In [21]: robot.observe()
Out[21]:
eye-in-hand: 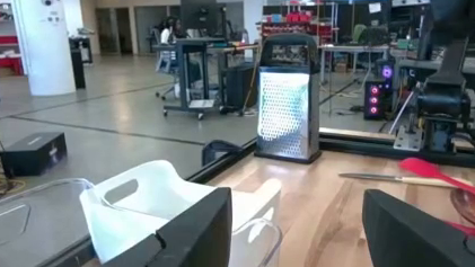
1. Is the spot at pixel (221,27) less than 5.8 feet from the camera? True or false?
False
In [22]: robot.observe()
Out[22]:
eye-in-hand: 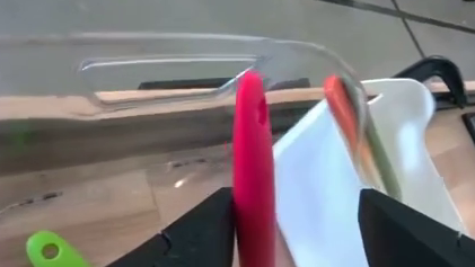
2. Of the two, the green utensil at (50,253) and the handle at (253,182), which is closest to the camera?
The handle
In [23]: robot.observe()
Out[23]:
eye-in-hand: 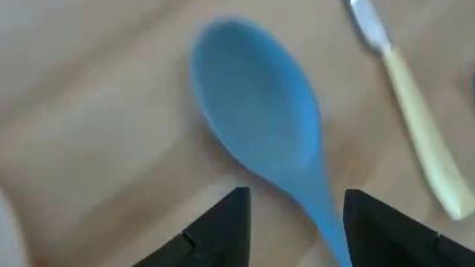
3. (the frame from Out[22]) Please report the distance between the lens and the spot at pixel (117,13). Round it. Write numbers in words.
Four feet
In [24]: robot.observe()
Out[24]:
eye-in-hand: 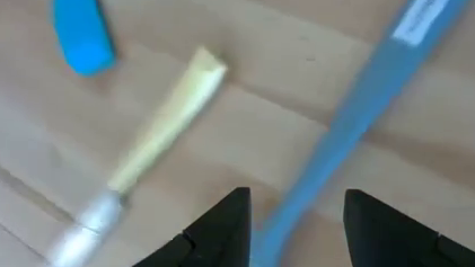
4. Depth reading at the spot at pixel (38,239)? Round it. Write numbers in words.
One foot
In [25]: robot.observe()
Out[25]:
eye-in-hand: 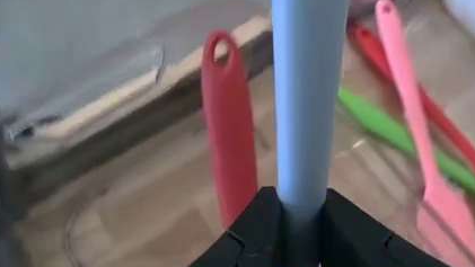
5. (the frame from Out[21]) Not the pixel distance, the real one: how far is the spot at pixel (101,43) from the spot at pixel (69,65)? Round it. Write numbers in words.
Three feet
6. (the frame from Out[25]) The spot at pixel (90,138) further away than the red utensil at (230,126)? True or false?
True
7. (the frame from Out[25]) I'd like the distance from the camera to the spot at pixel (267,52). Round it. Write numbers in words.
One foot
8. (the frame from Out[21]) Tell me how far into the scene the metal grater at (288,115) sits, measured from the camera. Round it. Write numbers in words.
Two feet
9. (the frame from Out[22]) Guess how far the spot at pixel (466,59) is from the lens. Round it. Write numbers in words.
Ten feet
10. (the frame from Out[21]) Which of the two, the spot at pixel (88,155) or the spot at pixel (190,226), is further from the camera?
The spot at pixel (88,155)
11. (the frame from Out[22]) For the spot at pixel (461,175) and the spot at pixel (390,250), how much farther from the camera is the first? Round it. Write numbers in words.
One foot
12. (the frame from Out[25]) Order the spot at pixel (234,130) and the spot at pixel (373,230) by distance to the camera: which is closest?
The spot at pixel (373,230)
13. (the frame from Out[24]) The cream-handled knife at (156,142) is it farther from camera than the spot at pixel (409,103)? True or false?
True
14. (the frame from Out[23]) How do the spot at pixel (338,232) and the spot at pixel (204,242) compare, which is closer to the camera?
The spot at pixel (204,242)
